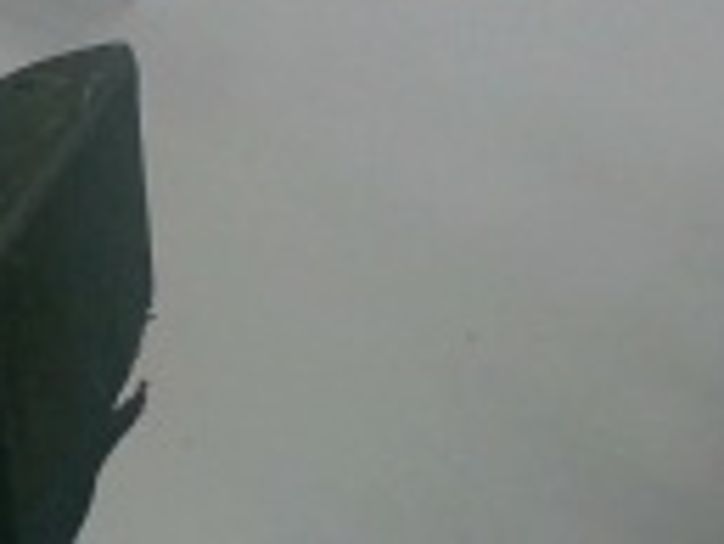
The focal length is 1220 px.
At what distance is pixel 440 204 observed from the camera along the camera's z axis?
22.4 cm

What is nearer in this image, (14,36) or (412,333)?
(412,333)

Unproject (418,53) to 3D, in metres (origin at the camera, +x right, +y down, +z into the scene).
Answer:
(0.012, -0.045, 0.247)

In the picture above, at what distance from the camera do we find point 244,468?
0.199 m

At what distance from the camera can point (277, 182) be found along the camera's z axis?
0.231m

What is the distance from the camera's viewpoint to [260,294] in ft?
0.713

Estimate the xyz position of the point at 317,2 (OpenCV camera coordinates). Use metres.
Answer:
(-0.009, -0.058, 0.258)

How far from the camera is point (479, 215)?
0.728 feet

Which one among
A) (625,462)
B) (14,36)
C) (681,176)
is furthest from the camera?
(14,36)

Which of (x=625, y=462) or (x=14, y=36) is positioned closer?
(x=625, y=462)

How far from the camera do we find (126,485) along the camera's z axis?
199mm

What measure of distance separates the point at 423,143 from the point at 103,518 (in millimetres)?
89

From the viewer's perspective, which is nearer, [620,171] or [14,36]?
[620,171]

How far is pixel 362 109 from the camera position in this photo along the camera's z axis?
240 mm

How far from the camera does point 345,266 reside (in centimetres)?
21.9

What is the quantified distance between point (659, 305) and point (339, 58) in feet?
0.277

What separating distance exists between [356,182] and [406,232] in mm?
15

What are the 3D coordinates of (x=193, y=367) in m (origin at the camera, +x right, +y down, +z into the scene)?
(-0.028, 0.016, 0.210)

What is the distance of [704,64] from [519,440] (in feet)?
0.294

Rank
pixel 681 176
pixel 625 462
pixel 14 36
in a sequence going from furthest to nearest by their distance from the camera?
pixel 14 36, pixel 681 176, pixel 625 462

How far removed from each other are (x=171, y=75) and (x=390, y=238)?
6.3 cm

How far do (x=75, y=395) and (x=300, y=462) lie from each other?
4.55 inches

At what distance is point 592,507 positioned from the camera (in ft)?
0.618
